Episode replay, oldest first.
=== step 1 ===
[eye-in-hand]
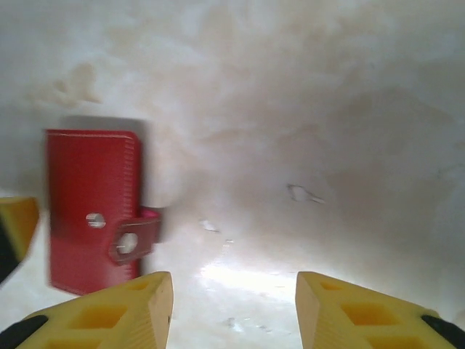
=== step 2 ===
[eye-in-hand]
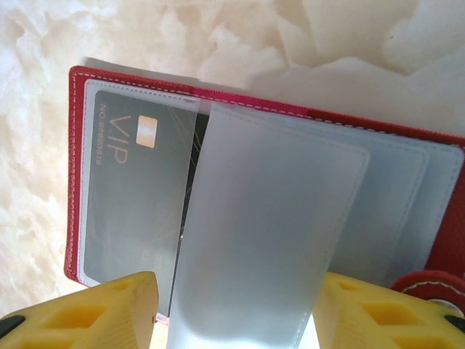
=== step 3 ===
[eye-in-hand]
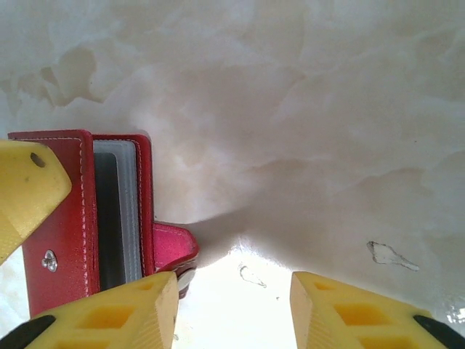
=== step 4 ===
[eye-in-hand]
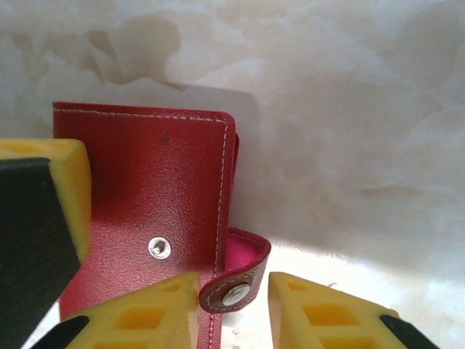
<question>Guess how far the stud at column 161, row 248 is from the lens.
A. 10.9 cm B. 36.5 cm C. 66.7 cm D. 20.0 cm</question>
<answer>A. 10.9 cm</answer>
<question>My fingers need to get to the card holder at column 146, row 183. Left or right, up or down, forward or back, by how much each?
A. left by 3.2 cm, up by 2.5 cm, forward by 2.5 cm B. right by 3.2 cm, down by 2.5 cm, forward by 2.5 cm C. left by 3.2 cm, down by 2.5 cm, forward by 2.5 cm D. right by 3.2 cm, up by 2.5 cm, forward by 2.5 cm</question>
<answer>A. left by 3.2 cm, up by 2.5 cm, forward by 2.5 cm</answer>
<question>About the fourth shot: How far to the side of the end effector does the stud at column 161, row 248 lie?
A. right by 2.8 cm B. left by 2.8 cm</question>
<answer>B. left by 2.8 cm</answer>
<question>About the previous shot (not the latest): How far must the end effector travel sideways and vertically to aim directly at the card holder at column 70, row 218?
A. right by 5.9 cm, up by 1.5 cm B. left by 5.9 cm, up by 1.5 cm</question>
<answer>B. left by 5.9 cm, up by 1.5 cm</answer>
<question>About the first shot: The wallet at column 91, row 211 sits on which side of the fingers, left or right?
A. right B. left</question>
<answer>B. left</answer>
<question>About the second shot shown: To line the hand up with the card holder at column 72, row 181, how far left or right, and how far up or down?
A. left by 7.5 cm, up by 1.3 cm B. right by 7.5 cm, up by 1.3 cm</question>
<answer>A. left by 7.5 cm, up by 1.3 cm</answer>
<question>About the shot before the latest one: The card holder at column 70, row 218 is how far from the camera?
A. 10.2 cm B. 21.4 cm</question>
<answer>A. 10.2 cm</answer>
